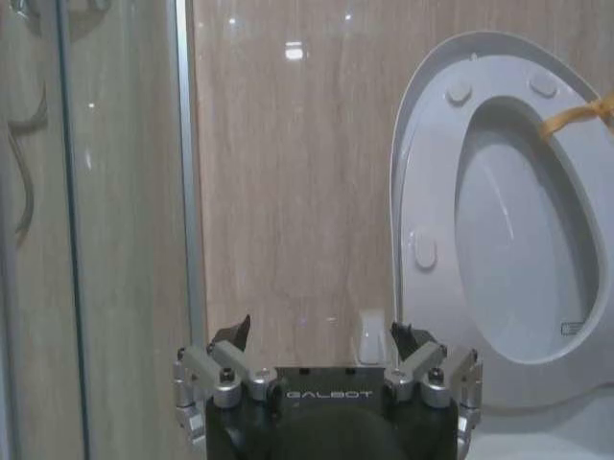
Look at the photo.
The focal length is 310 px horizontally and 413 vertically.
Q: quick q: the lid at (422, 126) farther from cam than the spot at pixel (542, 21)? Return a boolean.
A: False
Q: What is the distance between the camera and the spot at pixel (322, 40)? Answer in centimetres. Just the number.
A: 73.8
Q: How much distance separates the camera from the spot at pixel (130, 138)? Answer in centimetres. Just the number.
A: 70.2
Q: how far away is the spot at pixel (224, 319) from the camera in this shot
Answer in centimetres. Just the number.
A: 71.8
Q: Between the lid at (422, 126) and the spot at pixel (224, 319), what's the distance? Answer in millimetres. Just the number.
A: 522
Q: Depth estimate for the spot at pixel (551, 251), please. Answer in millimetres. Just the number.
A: 483
